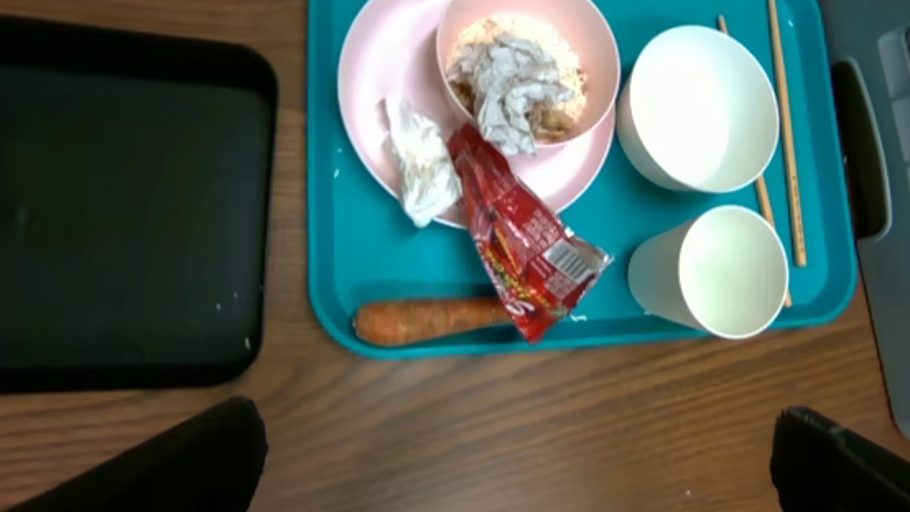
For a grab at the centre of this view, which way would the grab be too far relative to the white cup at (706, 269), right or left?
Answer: left
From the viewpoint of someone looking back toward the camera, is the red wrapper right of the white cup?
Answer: yes
